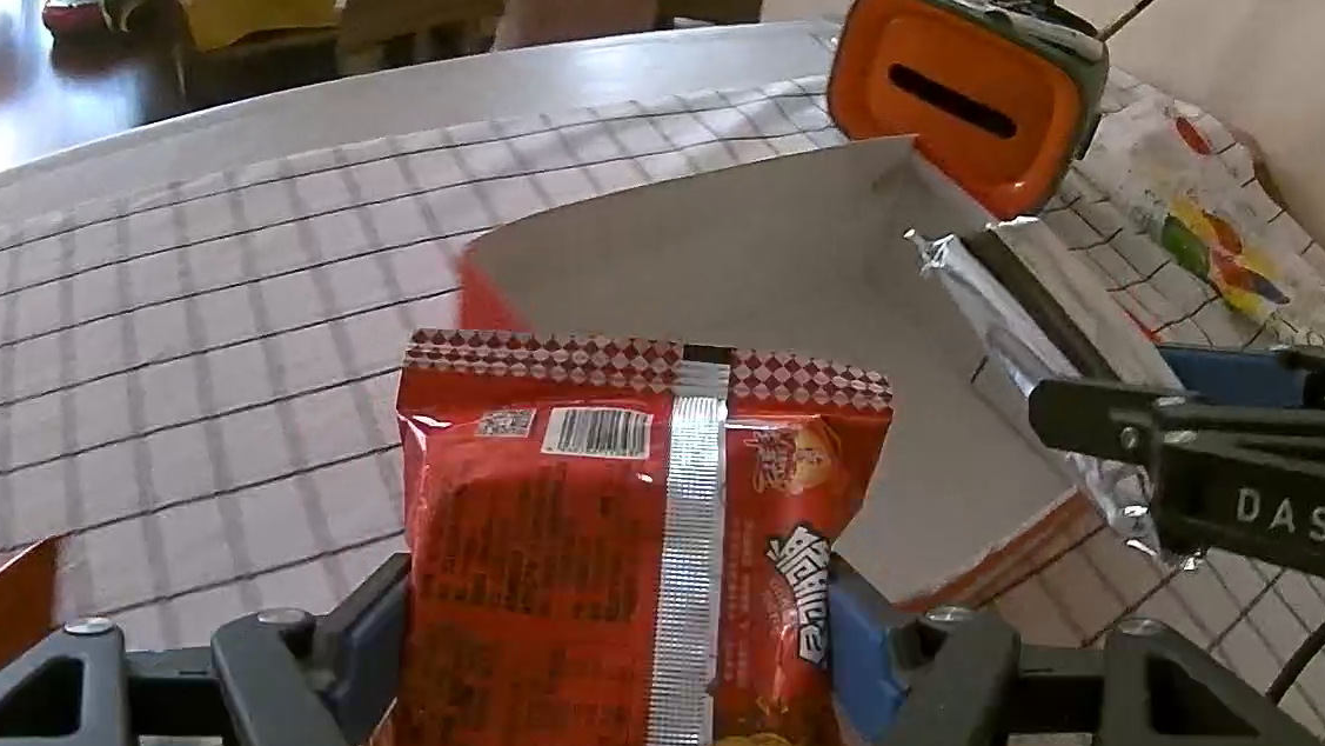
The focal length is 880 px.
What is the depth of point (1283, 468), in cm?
12.3
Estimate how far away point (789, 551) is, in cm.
13.3
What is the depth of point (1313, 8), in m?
0.620
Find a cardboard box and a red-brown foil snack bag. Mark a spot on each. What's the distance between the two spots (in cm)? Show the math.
Cardboard box: at (790, 253), depth ≈ 48.1 cm
Red-brown foil snack bag: at (627, 519), depth ≈ 13.3 cm
Difference across the image ≈ 12.7 cm
Depth difference = 48.1 − 13.3 = 34.8 cm
Total distance = √(difference across the image² + depth difference²) = √(12.7² + 34.8²) = 37.0 cm
